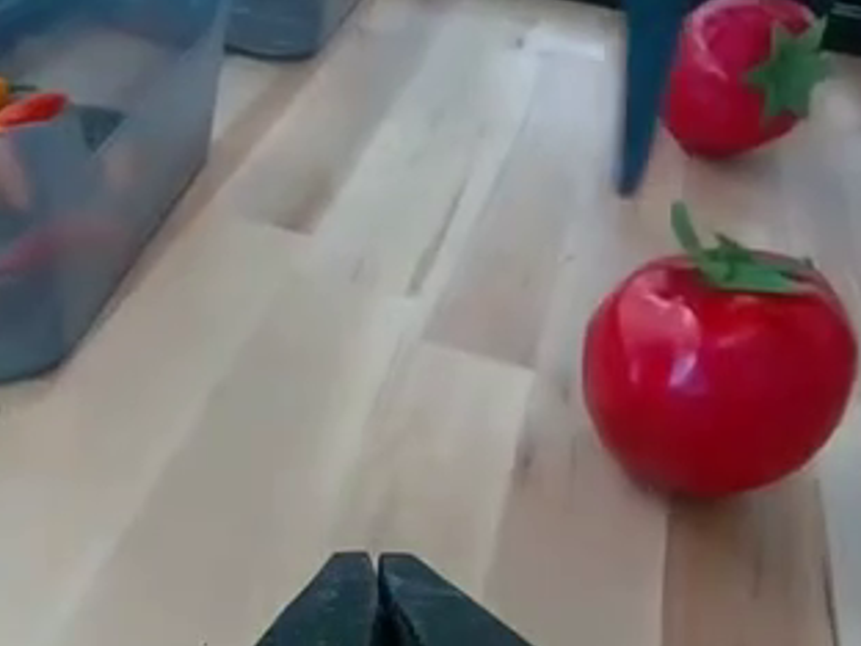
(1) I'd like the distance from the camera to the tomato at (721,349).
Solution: 213 mm
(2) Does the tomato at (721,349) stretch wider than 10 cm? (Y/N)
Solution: N
